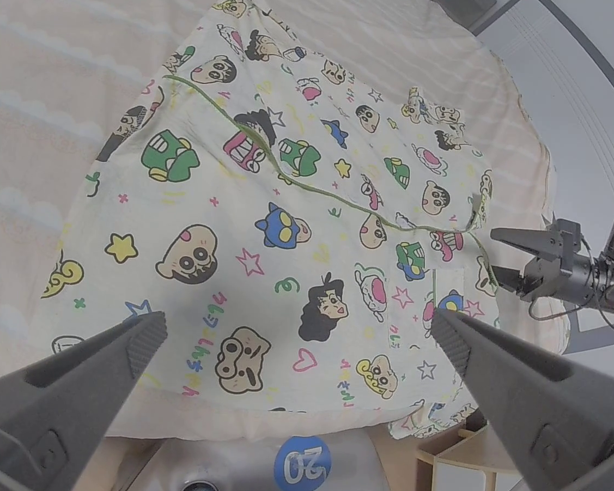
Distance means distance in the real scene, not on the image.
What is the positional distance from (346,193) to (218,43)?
218 mm

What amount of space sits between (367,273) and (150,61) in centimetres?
31.7

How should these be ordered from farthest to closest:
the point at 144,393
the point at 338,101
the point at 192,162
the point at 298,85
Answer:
the point at 338,101 > the point at 298,85 > the point at 192,162 > the point at 144,393

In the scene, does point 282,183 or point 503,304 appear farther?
point 503,304

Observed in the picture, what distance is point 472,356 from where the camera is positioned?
0.07m

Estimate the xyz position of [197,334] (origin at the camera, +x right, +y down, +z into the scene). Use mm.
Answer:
(-78, 67, 199)

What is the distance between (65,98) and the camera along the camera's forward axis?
0.559 feet

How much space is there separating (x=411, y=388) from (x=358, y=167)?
10.06 inches

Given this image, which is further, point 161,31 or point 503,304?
point 503,304

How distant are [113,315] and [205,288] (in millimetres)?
68

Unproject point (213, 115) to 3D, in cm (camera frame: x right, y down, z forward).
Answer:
(-7.8, -10.5, 21.0)

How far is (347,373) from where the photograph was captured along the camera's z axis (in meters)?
0.26

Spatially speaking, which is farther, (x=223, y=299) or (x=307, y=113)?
(x=307, y=113)

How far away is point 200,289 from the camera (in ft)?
0.67

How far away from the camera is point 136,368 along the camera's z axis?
8.5 centimetres

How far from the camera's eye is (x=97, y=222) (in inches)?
6.86

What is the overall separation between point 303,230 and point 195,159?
11.7 cm

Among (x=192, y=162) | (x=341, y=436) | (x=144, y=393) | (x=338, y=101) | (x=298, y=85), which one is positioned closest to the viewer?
(x=144, y=393)

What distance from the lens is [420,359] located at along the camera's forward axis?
1.003 feet

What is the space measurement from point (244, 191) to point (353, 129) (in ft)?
0.62

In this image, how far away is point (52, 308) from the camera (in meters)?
0.15

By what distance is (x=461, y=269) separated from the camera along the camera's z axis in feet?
1.14

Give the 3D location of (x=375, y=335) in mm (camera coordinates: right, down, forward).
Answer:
(68, 93, 286)
